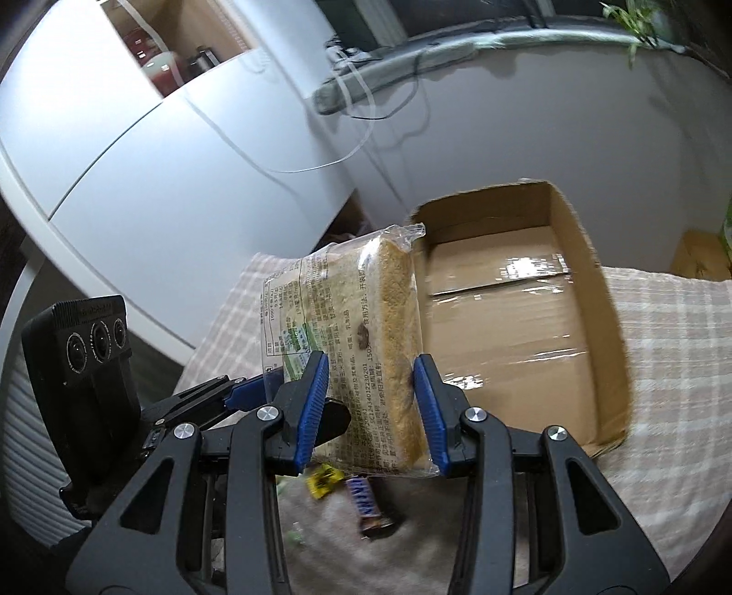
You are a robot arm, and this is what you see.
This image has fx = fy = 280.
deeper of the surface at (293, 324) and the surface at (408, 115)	surface at (408, 115)
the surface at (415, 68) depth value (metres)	0.431
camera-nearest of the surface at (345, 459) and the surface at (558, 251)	surface at (345, 459)
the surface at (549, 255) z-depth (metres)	0.248
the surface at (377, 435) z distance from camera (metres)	0.102
